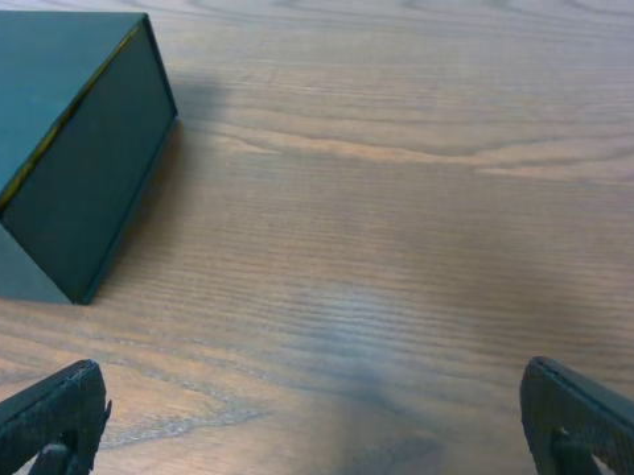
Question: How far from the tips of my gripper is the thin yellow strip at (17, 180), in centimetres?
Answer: Distance is 16.5 centimetres.

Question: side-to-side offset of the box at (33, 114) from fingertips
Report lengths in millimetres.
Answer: About 136 millimetres left, I think.

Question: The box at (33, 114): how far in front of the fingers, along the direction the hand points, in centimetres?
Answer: 14.3 centimetres in the pointing direction.

